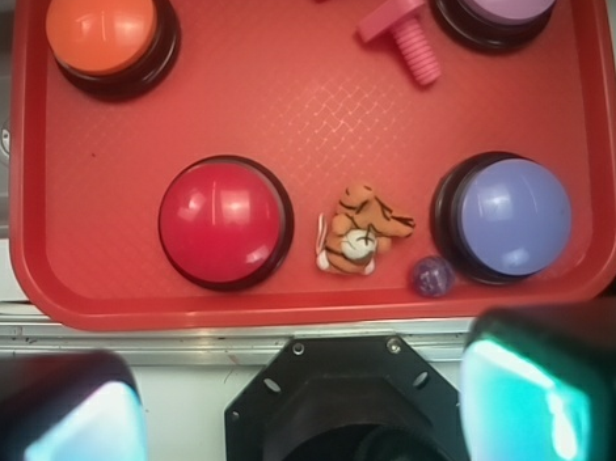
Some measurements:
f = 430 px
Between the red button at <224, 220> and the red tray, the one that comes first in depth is the red button.
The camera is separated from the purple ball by 263 mm.
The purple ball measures 25 mm across.
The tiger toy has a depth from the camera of 255 mm.
